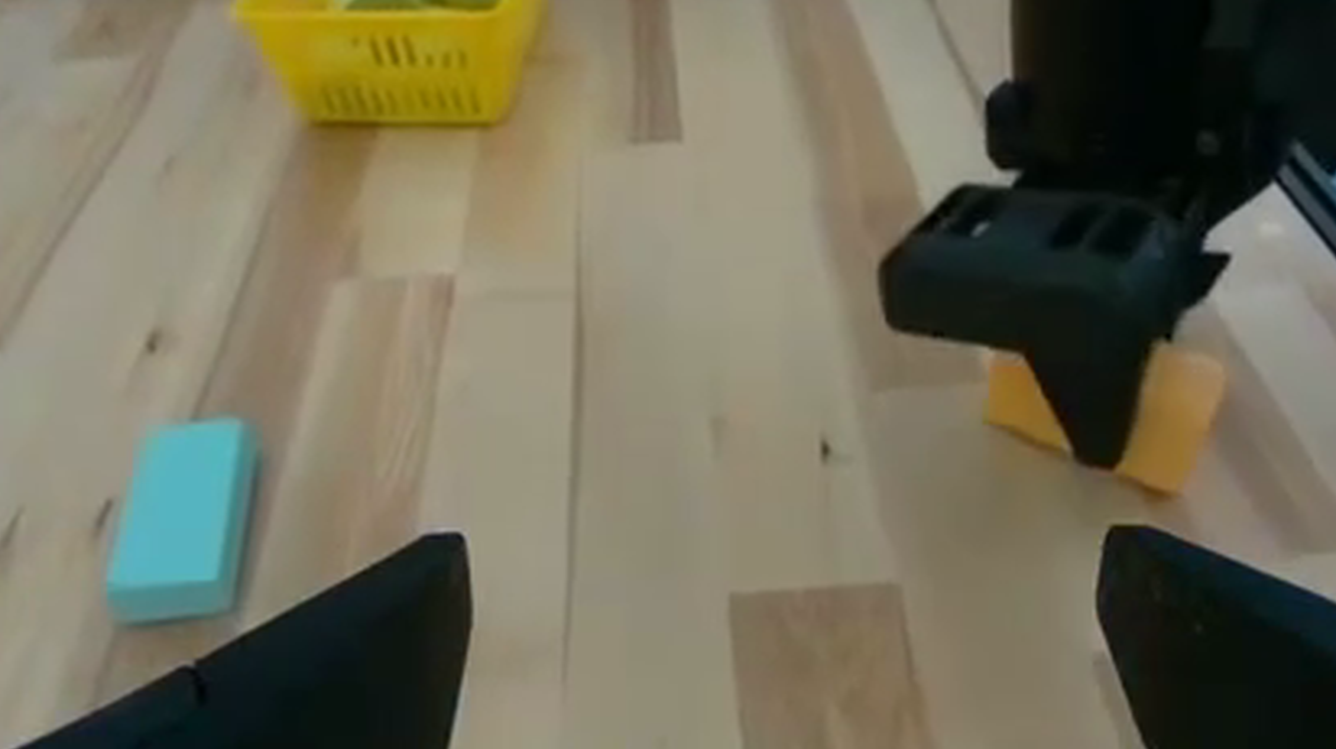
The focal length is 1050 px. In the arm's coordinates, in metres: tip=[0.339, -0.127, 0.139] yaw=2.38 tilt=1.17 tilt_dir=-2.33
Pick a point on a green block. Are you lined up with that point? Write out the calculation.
Green block: at (176, 552)
Spot straight below the gripper: below the image
Offset right in the image ≈ -0.146 m
Offset up in the image ≈ 0.108 m
Image right, in the arm's axes = (cos(yaw), sin(yaw)) = (cos(2.38), sin(2.38)) = (-0.724, 0.690)
Image up, in the arm's axes = (-sin(yaw), cos(yaw)) = (-0.690, -0.724)
Move = offset right · image right + offset up · image up = -0.146 · (-0.724, 0.690) + 0.108 · (-0.690, -0.724) = (0.031, -0.179) m
Goal = tip + move = (0.339, -0.127) + (0.031, -0.179) = (0.370, -0.306) m
Distance to move = √(0.031² + (-0.179)²) = 0.182 m
Lined up (within 0.02 m)? 0.182 ≥ 0.02, so no
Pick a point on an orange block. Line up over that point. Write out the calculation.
Orange block: at (1185, 380)
Spot straight below the gripper: below the image
Offset right in the image ≈ 0.130 m
Offset up in the image ≈ 0.153 m
Image right, in the arm's axes = (cos(yaw), sin(yaw)) = (cos(2.38), sin(2.38)) = (-0.724, 0.690)
Image up, in the arm's axes = (-sin(yaw), cos(yaw)) = (-0.690, -0.724)
Move = offset right · image right + offset up · image up = 0.130 · (-0.724, 0.690) + 0.153 · (-0.690, -0.724) = (-0.200, -0.021) m
Goal = tip + move = (0.339, -0.127) + (-0.200, -0.021) = (0.139, -0.148) m
Distance to move = √((-0.200)² + (-0.021)²) = 0.201 m
Lined up before moving (within 0.02 m)? 0.201 ≥ 0.02, so no
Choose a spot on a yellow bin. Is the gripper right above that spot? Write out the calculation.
Yellow bin: at (377, 66)
Spot straight below the gripper: below the image
Offset right in the image ≈ -0.138 m
Offset up in the image ≈ 0.344 m
Image right, in the arm's axes = (cos(yaw), sin(yaw)) = (cos(2.38), sin(2.38)) = (-0.724, 0.690)
Image up, in the arm's axes = (-sin(yaw), cos(yaw)) = (-0.690, -0.724)
Move = offset right · image right + offset up · image up = -0.138 · (-0.724, 0.690) + 0.344 · (-0.690, -0.724) = (-0.137, -0.344) m
Goal = tip + move = (0.339, -0.127) + (-0.137, -0.344) = (0.202, -0.471) m
Distance to move = √((-0.137)² + (-0.344)²) = 0.370 m
Lined up (within 0.02 m)? 0.370 ≥ 0.02, so no
